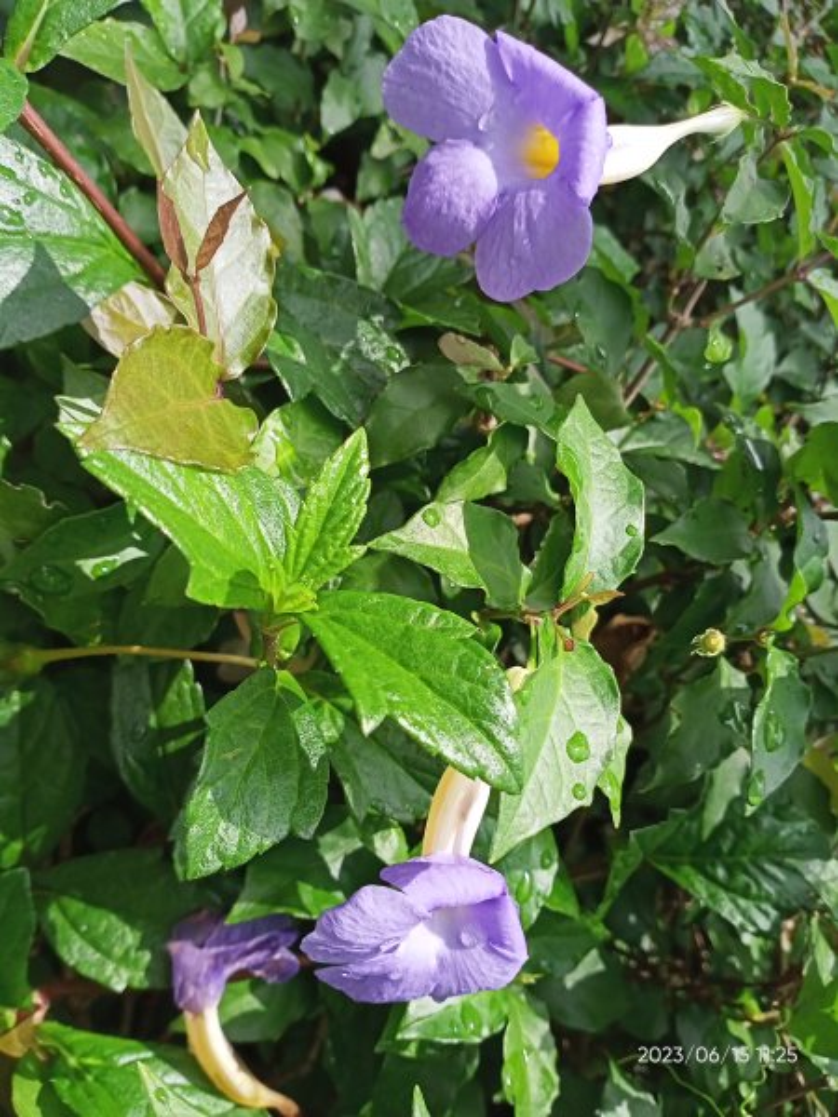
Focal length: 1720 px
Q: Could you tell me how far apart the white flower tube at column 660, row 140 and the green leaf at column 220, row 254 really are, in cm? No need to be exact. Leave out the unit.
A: 8
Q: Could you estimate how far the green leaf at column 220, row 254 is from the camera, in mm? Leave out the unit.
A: 288
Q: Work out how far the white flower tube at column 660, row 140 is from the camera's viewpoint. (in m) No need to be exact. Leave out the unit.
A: 0.31
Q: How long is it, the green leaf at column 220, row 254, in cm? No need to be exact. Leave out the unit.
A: 4
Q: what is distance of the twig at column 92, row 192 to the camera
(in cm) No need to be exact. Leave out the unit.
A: 30
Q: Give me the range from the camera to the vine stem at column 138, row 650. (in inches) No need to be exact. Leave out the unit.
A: 12
